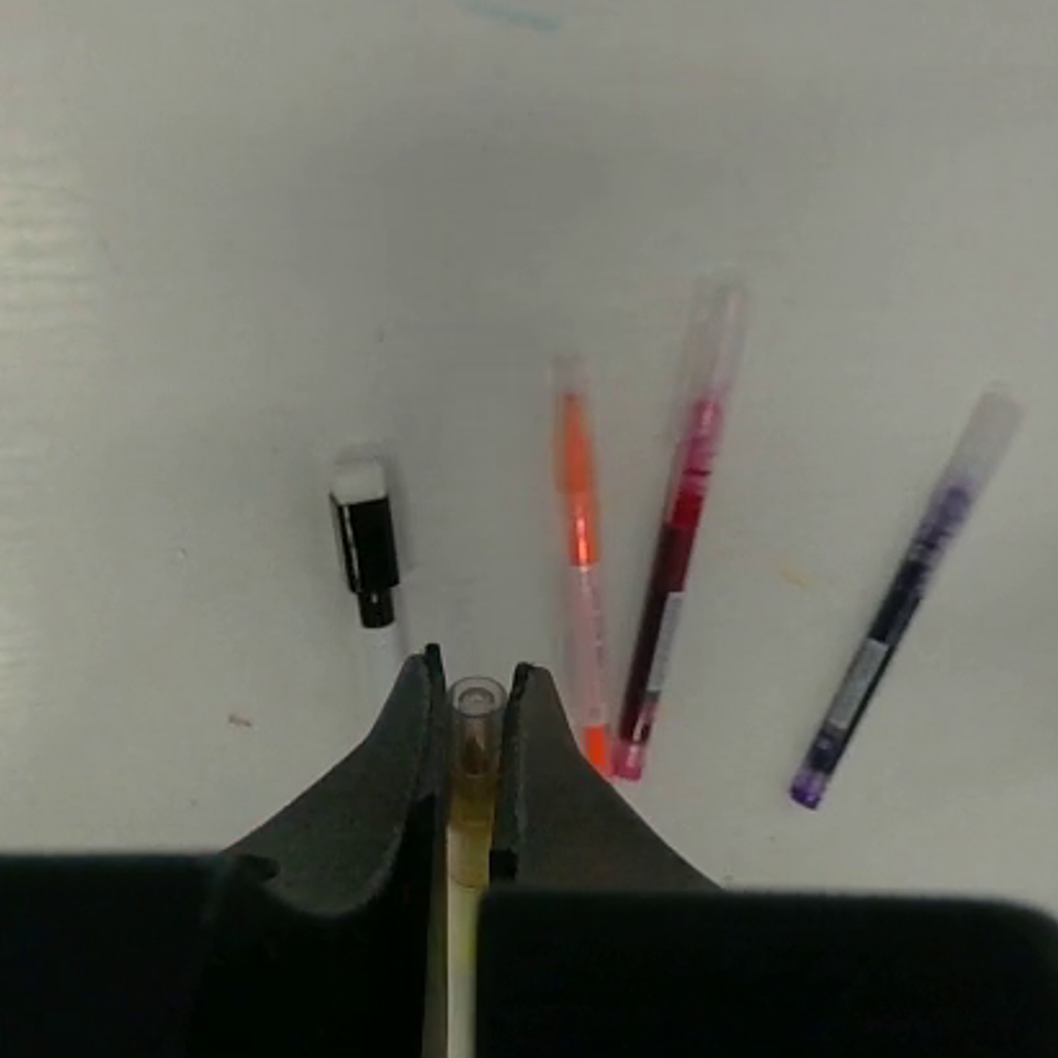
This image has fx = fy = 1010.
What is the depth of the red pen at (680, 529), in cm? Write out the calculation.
Physical span: about 14.4 cm
Endpoints: (638, 776), (725, 276)
Apparent span = sqrt((725 - 638)^2 + (776 - 276)^2) = 508 px
Distance = focal length * physical span / apparent span = 1010 * 14.4 / 508 = 28.6 cm
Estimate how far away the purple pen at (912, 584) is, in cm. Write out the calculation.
Physical span: about 14.4 cm
Endpoints: (802, 804), (1006, 397)
Apparent span = sqrt((1006 - 802)^2 + (804 - 397)^2) = 455 px
Distance = focal length * physical span / apparent span = 1010 * 14.4 / 455 = 32.0 cm
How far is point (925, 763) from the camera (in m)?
0.35
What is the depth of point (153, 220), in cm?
21.7
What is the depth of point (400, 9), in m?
0.22
